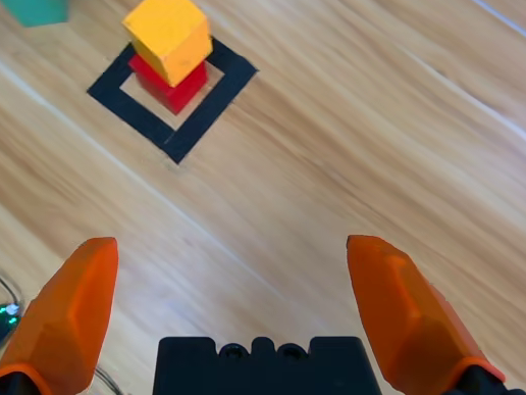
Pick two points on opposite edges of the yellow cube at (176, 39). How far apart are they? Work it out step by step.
Actual size ≈ 5.3 cm
Edge pixels: (141, 4), (200, 63)
Size in pixels = √((200 − 141)² + (63 − 4)²) = 83 px
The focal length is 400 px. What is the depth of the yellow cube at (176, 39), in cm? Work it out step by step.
Distance from the camera = focal length × actual size / size in pixels = 400 × 5.3 / 83 = 25.5 cm
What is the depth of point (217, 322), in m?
0.31
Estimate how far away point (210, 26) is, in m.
0.33
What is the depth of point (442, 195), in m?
0.31
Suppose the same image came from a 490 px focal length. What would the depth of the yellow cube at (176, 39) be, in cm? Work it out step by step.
Distance from the camera = focal length × actual size / size in pixels = 490 × 5.3 / 83 = 31.3 cm
